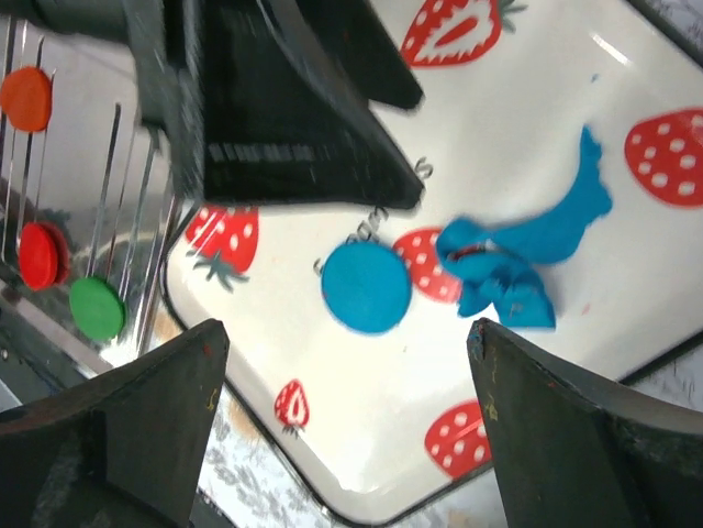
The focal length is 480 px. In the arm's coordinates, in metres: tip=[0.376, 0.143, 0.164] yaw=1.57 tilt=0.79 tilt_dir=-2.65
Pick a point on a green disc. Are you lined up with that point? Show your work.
Green disc: pixel (97, 308)
Where the gripper would land, going straight down: (458, 256)
Offset right in the picture ≈ -0.336 m
Offset up in the picture ≈ -0.073 m
Picture right, in the arm's axes = (cos(yaw), sin(yaw)) = (cos(1.57), sin(1.57)) = (0.001, 1.000)
Picture up, in the arm's axes = (-sin(yaw), cos(yaw)) = (-1.000, 0.001)
Move = offset right × picture right + offset up × picture up = -0.336 × (0.001, 1.000) + (-0.073) × (-1.000, 0.001) = (0.073, -0.336) m
Target = tip + move = (0.376, 0.143) + (0.073, -0.336) = (0.449, -0.193) m
Distance to move = √(0.073² + (-0.336)²) = 0.344 m
Lined up (within 0.02 m)? 0.344 ≥ 0.02, so no
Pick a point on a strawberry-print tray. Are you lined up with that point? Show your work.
Strawberry-print tray: pixel (544, 72)
Where the gripper would land, going straight down: (458, 256)
Offset right in the picture ≈ 0.041 m
Offset up in the picture ≈ 0.100 m
Picture right, in the arm's axes = (cos(yaw), sin(yaw)) = (cos(1.57), sin(1.57)) = (0.001, 1.000)
Picture up, in the arm's axes = (-sin(yaw), cos(yaw)) = (-1.000, 0.001)
Move = offset right × picture right + offset up × picture up = 0.041 × (0.001, 1.000) + 0.100 × (-1.000, 0.001) = (-0.100, 0.041) m
Target = tip + move = (0.376, 0.143) + (-0.100, 0.041) = (0.276, 0.184) m
Distance to move = √((-0.100)² + 0.041²) = 0.108 m
Lined up (within 0.02 m)? 0.108 ≥ 0.02, so no
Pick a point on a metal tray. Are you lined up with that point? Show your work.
Metal tray: pixel (75, 176)
Where the gripper would land, going straight down: (458, 256)
Offset right in the picture ≈ -0.353 m
Offset up in the picture ≈ 0.049 m
Picture right, in the arm's axes = (cos(yaw), sin(yaw)) = (cos(1.57), sin(1.57)) = (0.001, 1.000)
Picture up, in the arm's axes = (-sin(yaw), cos(yaw)) = (-1.000, 0.001)
Move = offset right × picture right + offset up × picture up = -0.353 × (0.001, 1.000) + 0.049 × (-1.000, 0.001) = (-0.049, -0.353) m
Target = tip + move = (0.376, 0.143) + (-0.049, -0.353) = (0.327, -0.210) m
Distance to move = √((-0.049)² + (-0.353)²) = 0.356 m
Lined up (within 0.02 m)? 0.356 ≥ 0.02, so no
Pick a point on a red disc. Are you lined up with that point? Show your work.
Red disc: pixel (38, 266)
Where the gripper would land, going straight down: (458, 256)
Offset right in the picture ≈ -0.411 m
Offset up in the picture ≈ -0.038 m
Picture right, in the arm's axes = (cos(yaw), sin(yaw)) = (cos(1.57), sin(1.57)) = (0.001, 1.000)
Picture up, in the arm's axes = (-sin(yaw), cos(yaw)) = (-1.000, 0.001)
Move = offset right × picture right + offset up × picture up = -0.411 × (0.001, 1.000) + (-0.038) × (-1.000, 0.001) = (0.038, -0.411) m
Target = tip + move = (0.376, 0.143) + (0.038, -0.411) = (0.414, -0.268) m
Distance to move = √(0.038² + (-0.411)²) = 0.413 m
Lined up (within 0.02 m)? 0.413 ≥ 0.02, so no
